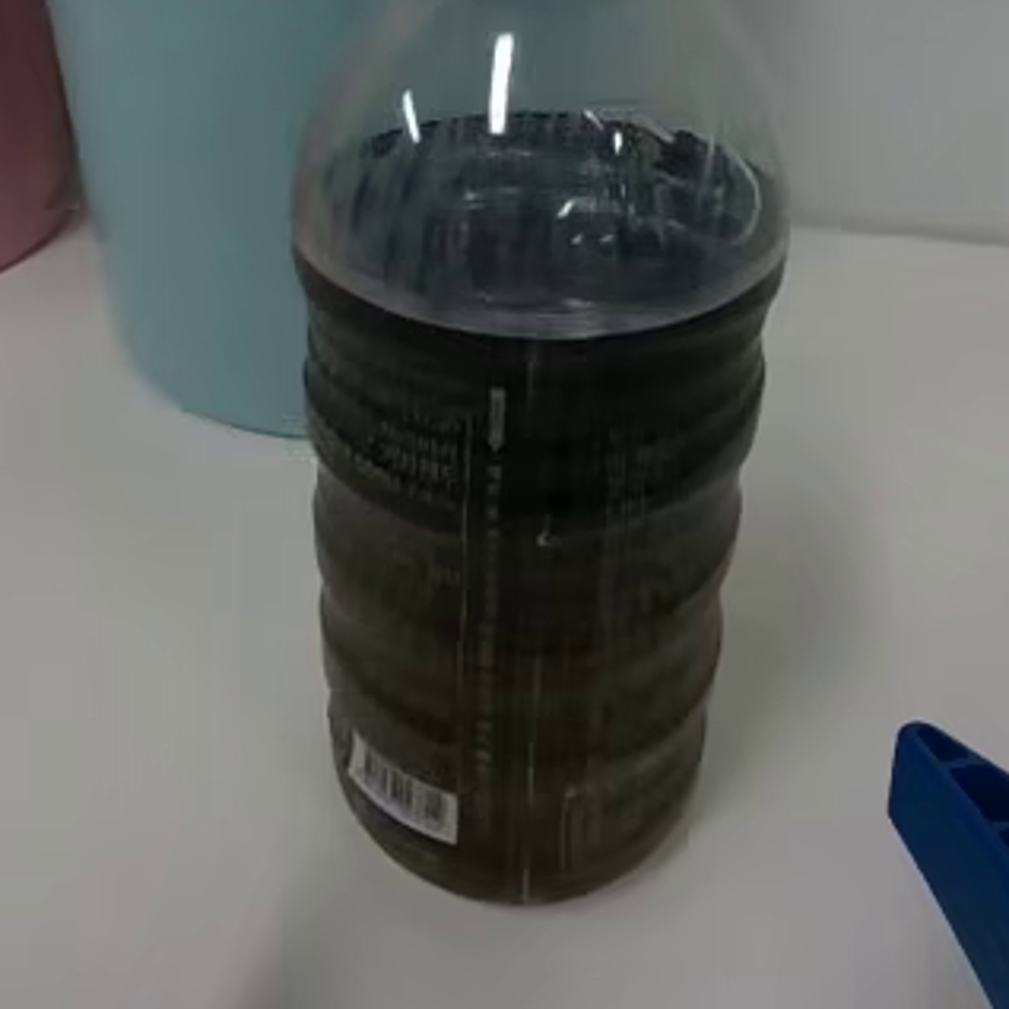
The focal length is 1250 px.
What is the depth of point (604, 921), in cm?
21.6
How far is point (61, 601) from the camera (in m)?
0.28
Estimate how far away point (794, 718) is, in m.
0.25
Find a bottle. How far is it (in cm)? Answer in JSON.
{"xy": [544, 245], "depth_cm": 14.9}
